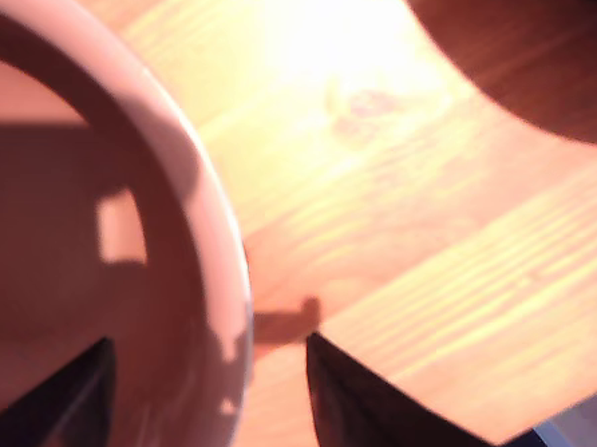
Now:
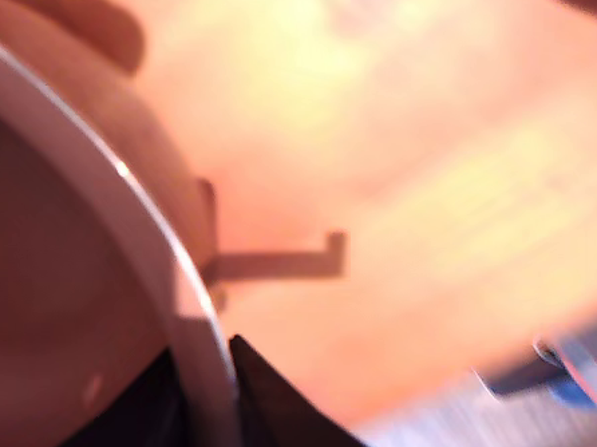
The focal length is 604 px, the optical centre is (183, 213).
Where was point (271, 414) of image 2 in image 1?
on the gripper
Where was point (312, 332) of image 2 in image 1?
hidden
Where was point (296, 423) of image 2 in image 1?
on the gripper
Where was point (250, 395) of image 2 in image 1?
on the gripper
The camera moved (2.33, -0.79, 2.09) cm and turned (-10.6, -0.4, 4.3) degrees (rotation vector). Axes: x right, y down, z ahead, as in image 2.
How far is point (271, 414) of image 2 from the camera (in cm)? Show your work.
Match in image 1: it moves with the camera, so can't triangulate
Depth by eye ≈ 9.4 cm
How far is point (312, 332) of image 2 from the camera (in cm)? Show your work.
Match in image 1: hidden, so can't triangulate
Depth by eye ≈ 21.6 cm
